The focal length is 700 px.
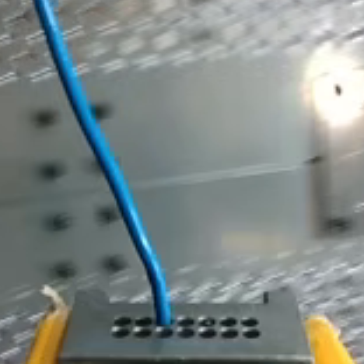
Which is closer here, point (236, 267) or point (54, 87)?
point (54, 87)

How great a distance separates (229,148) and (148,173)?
51mm

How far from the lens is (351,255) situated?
438 millimetres

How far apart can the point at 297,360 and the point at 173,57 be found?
12.24 inches

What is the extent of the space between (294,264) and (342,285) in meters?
0.03

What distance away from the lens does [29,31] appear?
1.302 feet

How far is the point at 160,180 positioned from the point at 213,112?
51 millimetres

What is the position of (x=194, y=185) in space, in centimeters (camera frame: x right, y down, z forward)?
(0.8, 0.2, 42.0)

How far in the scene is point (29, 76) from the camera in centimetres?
40.0

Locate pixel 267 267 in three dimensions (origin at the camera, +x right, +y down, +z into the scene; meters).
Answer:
(0.053, 0.053, 0.433)

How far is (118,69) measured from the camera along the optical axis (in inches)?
15.97

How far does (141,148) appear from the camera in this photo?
1.357 feet

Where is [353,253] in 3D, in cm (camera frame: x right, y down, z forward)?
(10.7, 4.5, 43.8)

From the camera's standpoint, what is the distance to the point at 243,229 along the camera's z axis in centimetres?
42.8

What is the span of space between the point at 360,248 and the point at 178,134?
135 millimetres

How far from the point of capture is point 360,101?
0.42 metres

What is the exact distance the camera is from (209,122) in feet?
1.36

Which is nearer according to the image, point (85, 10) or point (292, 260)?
point (85, 10)

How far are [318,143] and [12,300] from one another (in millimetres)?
206

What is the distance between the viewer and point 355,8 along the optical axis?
41.6cm
